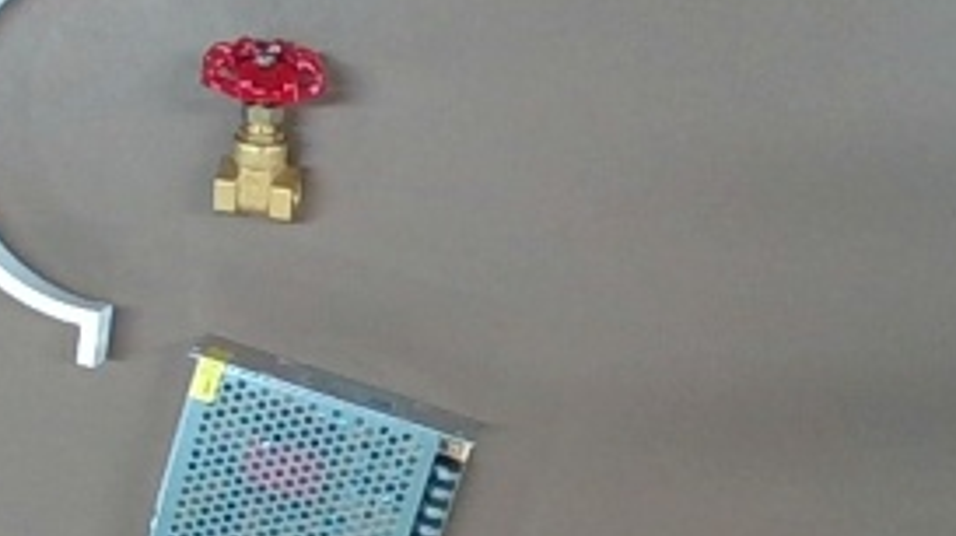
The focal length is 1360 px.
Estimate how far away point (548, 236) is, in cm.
60.1
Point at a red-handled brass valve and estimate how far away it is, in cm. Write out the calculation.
Location: (267, 78)
Edges: (264, 40), (264, 215)
Span in the image = 215 - 40 = 175 px
Real span ≈ 7.2 cm
Depth = focal length × real span / span in the image = 1360 × 7.2 / 175 = 56.0 cm
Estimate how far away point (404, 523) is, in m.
0.603
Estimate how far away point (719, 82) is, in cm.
58.2
